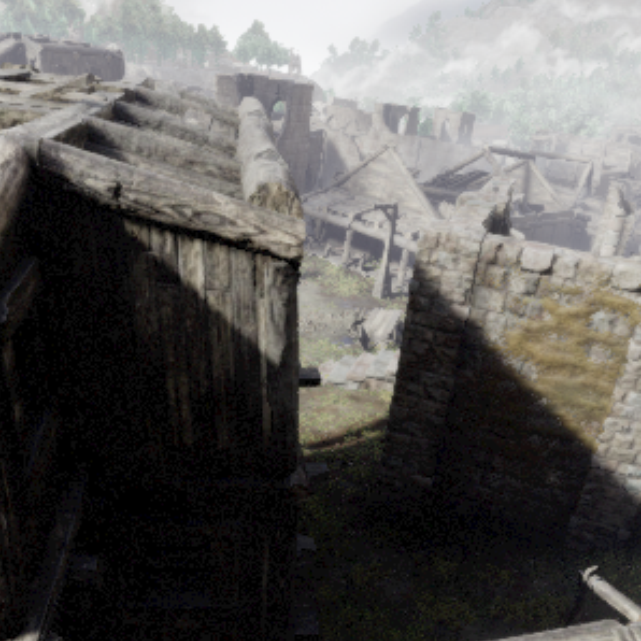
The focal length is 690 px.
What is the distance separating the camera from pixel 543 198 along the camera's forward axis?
49908 millimetres

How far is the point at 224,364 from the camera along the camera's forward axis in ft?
22.5

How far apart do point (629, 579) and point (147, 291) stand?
12.3 metres

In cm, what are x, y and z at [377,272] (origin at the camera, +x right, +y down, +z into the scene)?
(332, -242, 4032)

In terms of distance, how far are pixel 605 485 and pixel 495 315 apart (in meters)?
4.59

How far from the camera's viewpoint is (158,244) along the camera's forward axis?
21.5 feet

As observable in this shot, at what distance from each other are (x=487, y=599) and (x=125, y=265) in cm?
1125

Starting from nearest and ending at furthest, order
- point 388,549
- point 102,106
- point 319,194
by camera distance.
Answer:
1. point 102,106
2. point 388,549
3. point 319,194

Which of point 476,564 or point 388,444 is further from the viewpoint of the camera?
point 388,444

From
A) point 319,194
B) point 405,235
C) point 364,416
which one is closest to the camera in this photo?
point 364,416

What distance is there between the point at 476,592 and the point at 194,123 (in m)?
10.7

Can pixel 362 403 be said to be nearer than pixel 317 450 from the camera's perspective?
No

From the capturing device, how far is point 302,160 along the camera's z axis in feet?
215

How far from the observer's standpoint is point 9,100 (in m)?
9.11

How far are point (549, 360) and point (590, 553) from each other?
4810mm

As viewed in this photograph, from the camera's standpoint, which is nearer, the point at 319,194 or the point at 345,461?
the point at 345,461

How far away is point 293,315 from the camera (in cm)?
688

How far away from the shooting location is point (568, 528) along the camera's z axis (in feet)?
50.5

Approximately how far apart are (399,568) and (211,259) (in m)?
11.1

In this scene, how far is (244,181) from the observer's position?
7.84 meters

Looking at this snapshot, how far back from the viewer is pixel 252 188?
6722mm

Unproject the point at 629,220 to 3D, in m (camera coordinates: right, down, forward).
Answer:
(13.63, -4.14, 31.25)

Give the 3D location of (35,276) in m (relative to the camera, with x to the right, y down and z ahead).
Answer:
(-2.31, -0.30, 5.93)
